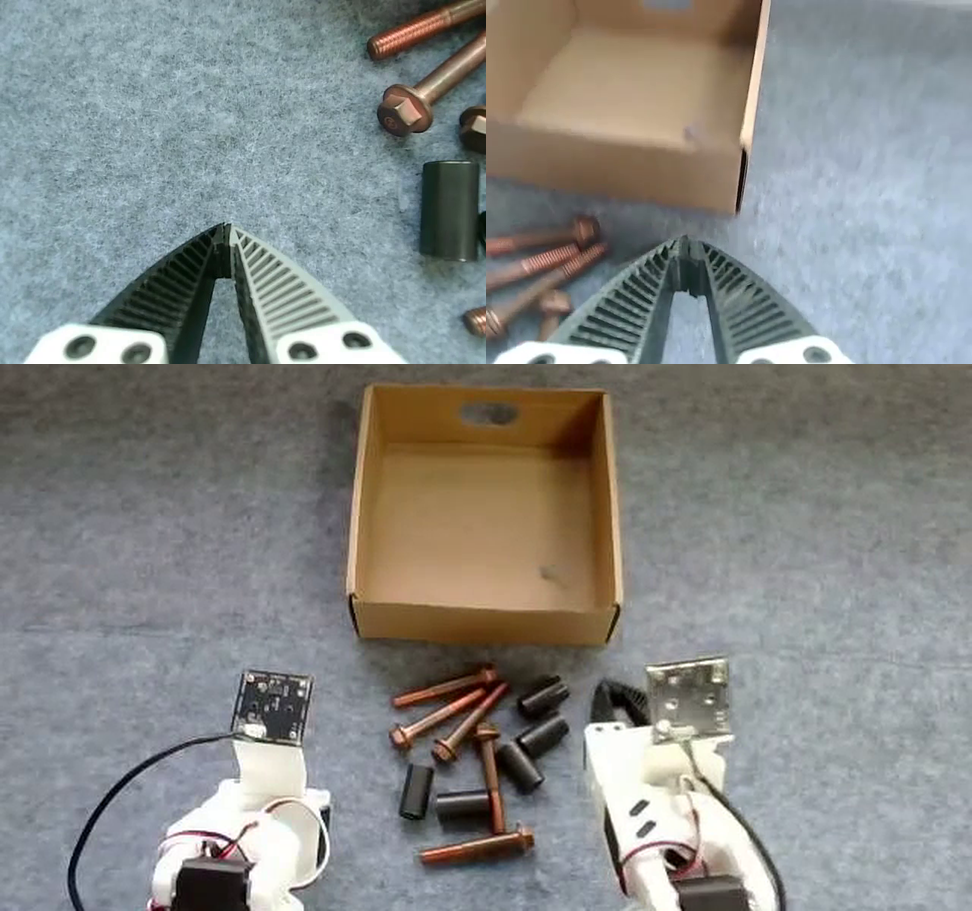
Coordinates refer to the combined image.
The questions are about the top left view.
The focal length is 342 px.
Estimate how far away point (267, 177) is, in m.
0.13
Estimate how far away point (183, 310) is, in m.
0.09
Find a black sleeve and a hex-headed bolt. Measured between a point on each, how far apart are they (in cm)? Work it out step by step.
Black sleeve: pixel (449, 208), depth: about 11.7 cm
Hex-headed bolt: pixel (406, 109), depth: about 12.0 cm
Difference in the image plane: about 3.7 cm
Depth difference = 12.0 - 11.7 = 0.3 cm
Distance = sqrt(difference in the image plane^2 + depth difference^2) = sqrt(3.7^2 + 0.3^2) = 3.7 cm
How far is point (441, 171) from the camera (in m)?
0.12
